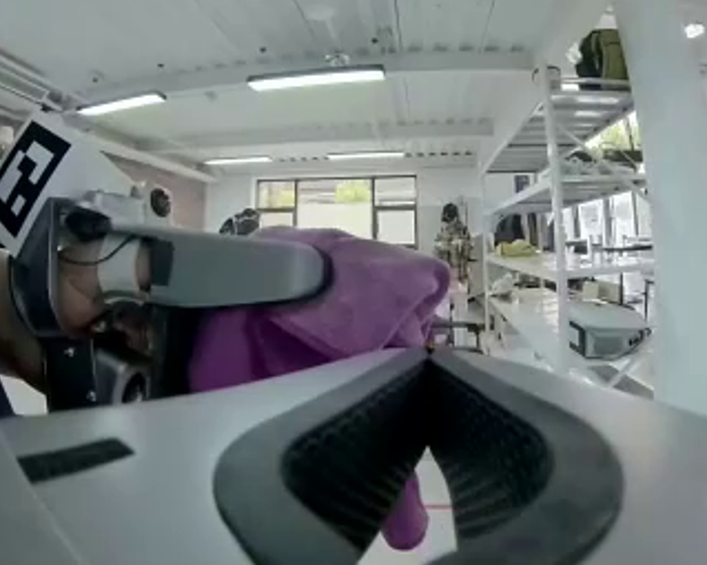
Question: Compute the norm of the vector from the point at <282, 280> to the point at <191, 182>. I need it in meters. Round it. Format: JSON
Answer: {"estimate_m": 6.8}

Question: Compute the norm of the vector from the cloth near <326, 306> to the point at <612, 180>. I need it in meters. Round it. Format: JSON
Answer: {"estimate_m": 1.6}

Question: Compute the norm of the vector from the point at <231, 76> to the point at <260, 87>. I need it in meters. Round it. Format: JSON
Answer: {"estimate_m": 0.5}

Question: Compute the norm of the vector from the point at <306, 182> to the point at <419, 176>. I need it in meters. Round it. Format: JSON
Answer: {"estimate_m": 1.9}

